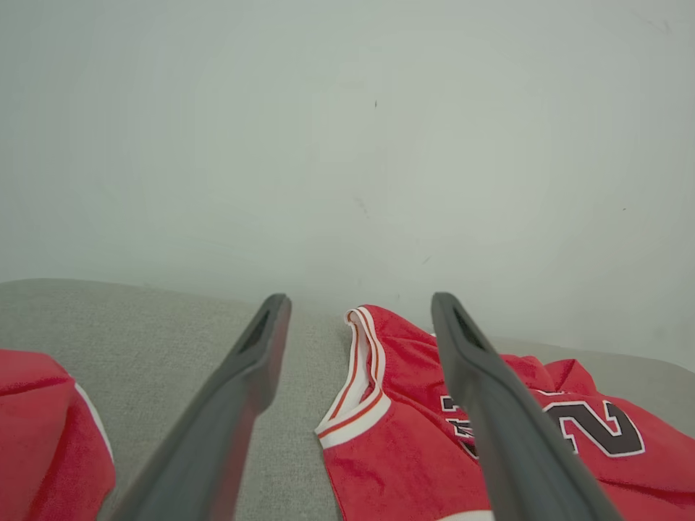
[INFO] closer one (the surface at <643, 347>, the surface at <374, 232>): the surface at <374, 232>
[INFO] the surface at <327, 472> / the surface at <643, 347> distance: 1032 mm
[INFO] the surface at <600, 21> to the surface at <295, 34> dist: 480 mm
